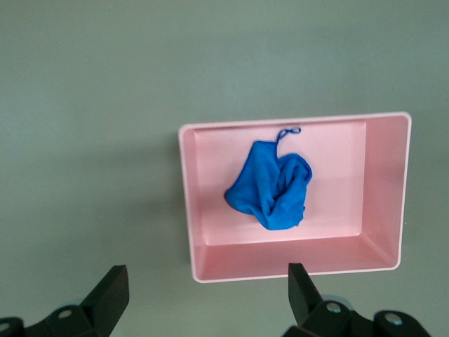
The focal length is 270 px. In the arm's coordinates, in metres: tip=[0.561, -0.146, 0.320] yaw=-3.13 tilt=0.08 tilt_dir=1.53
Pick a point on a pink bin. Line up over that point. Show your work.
Pink bin: at (349, 231)
Going straight down, the gripper lands at: (218, 167)
Error right in the picture ≈ 0.247 m
Error up in the picture ≈ -0.128 m
Picture right, in the arm's axes = (cos(yaw), sin(yaw)) = (cos(-3.13), sin(-3.13)) = (-1.000, -0.012)
Picture up, in the arm's axes = (-sin(yaw), cos(yaw)) = (0.012, -1.000)
Move = error right × picture right + error up × picture up = 0.247 × (-1.000, -0.012) + (-0.128) × (0.012, -1.000) = (-0.249, 0.125) m
Goal = tip + move = (0.561, -0.146) + (-0.249, 0.125) = (0.312, -0.021) m
Distance to move = √((-0.249)² + 0.125²) = 0.279 m
Lined up to begin with (within 0.02 m)? 0.279 ≥ 0.02, so no
